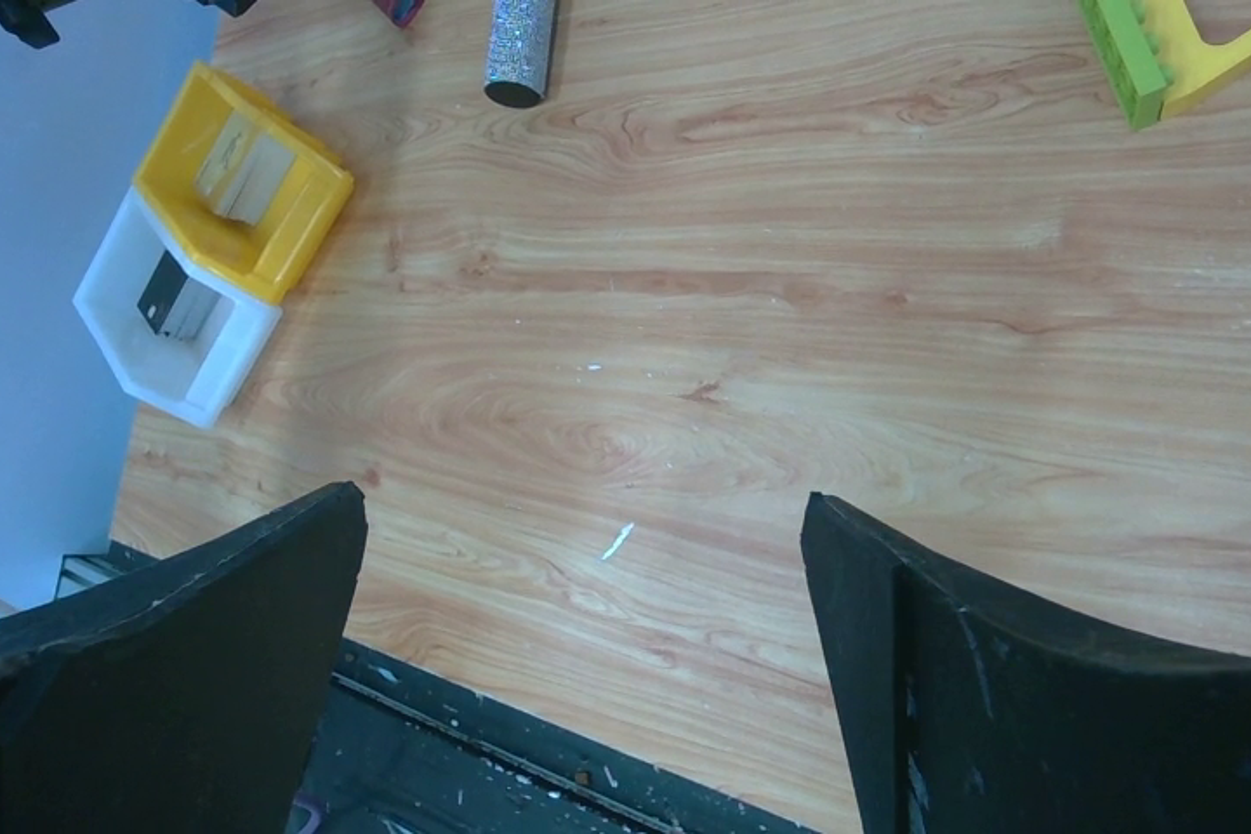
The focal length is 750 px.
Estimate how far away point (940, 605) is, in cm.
8.6
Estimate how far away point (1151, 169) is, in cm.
32.1
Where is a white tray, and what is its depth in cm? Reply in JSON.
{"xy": [212, 372], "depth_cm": 59.3}
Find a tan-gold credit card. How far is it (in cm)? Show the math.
Pixel: (244, 160)
Edges: (209, 153), (274, 190)
Span in pixels = sqrt((274 - 209)^2 + (190 - 153)^2) = 75 px
Real span: about 6.1 cm
Depth = focal length * real span / span in pixels = 750 * 6.1 / 75 = 61.0 cm
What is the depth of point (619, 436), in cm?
43.9
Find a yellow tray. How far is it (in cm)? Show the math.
Pixel: (306, 209)
Edges: (196, 261), (281, 113)
Span in pixels = sqrt((281 - 196)^2 + (261 - 113)^2) = 171 px
Real span: about 12.8 cm
Depth = focal length * real span / span in pixels = 750 * 12.8 / 171 = 56.1 cm
